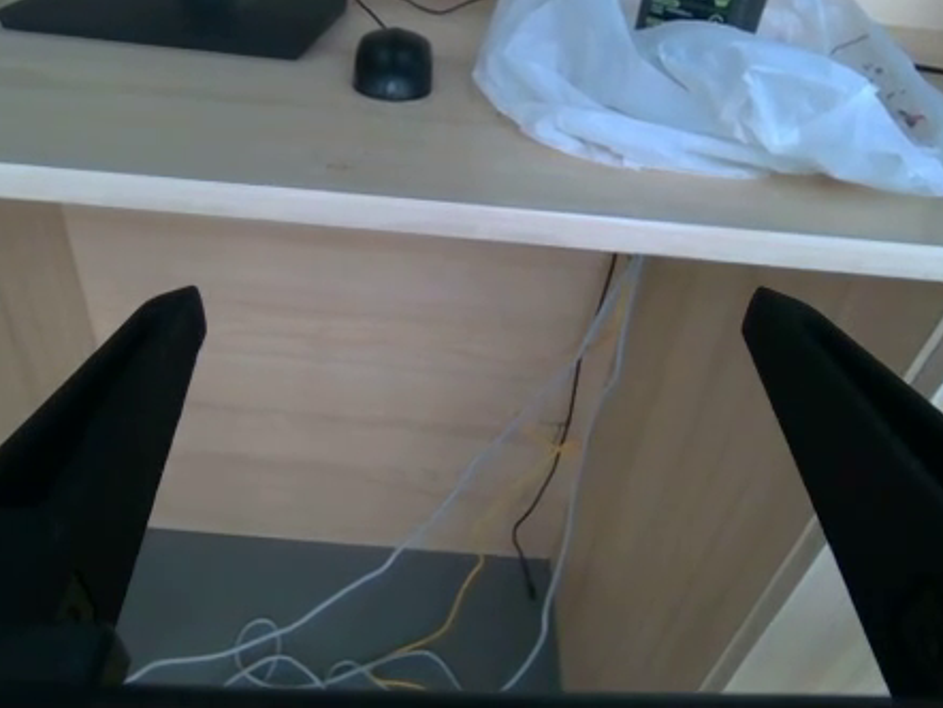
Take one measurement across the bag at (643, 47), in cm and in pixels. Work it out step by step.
Physical size: about 26.4 cm
Edge pixels: (486, 33), (918, 73)
Size in the image = sqrt((918 - 486)^2 + (73 - 33)^2) = 434 px
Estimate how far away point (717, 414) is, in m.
0.614
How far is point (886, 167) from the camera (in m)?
0.316
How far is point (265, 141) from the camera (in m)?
0.372
